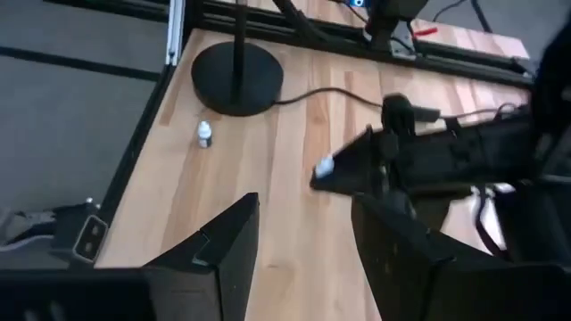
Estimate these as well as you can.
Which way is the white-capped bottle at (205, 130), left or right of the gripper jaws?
left

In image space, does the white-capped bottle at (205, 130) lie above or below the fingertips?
above

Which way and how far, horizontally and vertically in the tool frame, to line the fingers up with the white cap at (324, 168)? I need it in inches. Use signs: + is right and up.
1.2, -2.4

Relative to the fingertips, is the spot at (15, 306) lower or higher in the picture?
lower

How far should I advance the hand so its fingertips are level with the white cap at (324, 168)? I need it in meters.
0.185

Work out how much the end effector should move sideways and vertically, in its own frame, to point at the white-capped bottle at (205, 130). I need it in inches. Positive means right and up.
-4.7, -1.9

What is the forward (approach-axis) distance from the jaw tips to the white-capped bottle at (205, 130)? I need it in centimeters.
28.9

